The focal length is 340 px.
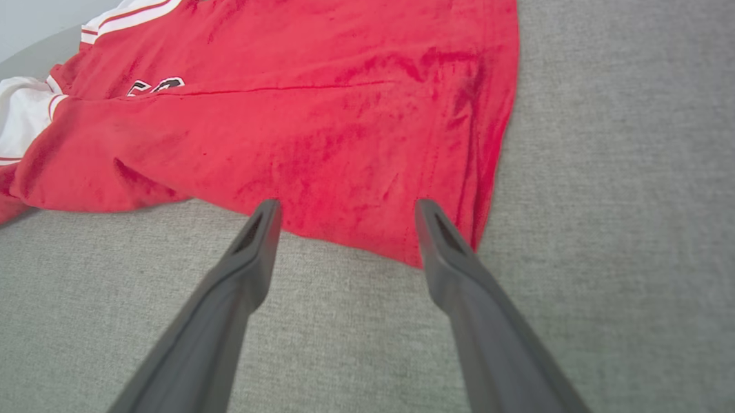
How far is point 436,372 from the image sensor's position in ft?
0.430

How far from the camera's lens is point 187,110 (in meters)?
0.207

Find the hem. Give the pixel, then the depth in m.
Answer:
[448, 166], 0.146 m

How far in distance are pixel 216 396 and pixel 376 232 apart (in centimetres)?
8.9

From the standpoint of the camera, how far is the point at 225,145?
0.180 metres

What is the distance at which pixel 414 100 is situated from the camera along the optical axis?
164mm

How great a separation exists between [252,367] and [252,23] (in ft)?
0.745

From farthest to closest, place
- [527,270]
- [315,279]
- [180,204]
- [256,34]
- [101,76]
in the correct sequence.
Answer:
[101,76] → [256,34] → [180,204] → [315,279] → [527,270]

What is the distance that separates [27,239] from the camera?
22.7 centimetres

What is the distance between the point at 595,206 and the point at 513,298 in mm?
49

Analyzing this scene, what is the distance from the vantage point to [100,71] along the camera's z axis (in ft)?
0.920

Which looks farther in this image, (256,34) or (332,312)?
(256,34)

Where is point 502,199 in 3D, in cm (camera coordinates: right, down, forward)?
(5.7, -0.3, 14.6)

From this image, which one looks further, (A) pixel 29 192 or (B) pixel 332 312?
(A) pixel 29 192

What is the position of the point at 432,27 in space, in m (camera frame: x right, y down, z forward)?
(0.037, -0.103, 0.190)

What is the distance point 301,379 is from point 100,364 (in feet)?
0.405

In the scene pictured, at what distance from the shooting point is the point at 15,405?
0.615ft

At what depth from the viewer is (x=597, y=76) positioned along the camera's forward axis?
6.19 inches
